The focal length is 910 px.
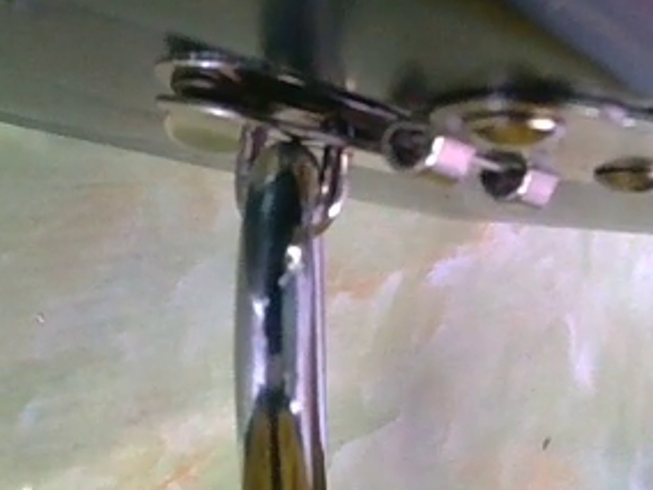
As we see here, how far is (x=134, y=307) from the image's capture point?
126mm

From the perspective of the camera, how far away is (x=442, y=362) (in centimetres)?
19.0

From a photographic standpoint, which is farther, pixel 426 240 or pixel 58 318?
pixel 426 240

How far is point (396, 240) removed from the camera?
0.569ft

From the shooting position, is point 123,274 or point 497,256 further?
point 497,256

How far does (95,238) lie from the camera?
0.120 meters

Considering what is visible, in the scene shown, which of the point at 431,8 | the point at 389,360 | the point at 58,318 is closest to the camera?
the point at 431,8

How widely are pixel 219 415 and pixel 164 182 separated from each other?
3.8 cm

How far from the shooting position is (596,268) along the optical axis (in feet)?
0.807

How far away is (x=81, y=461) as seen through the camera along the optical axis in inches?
4.80

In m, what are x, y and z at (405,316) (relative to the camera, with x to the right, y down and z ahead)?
(0.015, 0.014, 0.178)

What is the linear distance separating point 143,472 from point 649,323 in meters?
0.194

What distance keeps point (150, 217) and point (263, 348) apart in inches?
2.43

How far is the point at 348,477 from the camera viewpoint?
16.8 cm

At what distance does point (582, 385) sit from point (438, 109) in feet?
0.638

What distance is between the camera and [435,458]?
19.1cm

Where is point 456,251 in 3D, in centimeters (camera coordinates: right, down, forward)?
(2.7, 0.1, 19.0)
